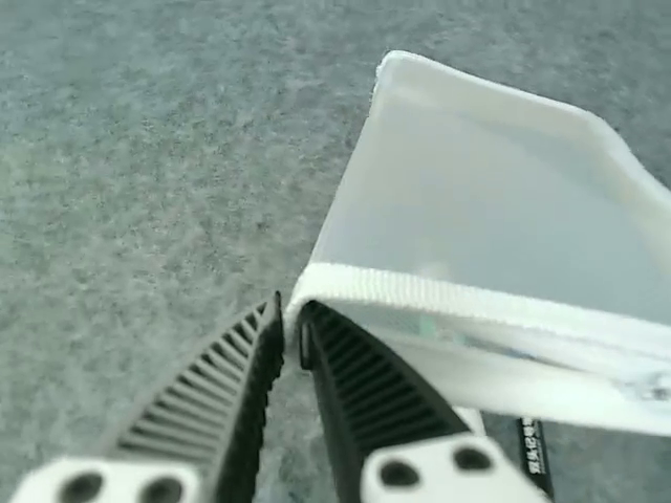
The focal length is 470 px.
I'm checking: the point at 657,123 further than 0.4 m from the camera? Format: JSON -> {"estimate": false}
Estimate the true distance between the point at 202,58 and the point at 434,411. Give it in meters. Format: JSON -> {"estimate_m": 0.264}
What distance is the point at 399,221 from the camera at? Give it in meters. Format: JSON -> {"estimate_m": 0.238}
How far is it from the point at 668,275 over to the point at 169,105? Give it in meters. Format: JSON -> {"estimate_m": 0.287}
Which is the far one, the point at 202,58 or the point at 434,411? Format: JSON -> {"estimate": "point at 202,58"}
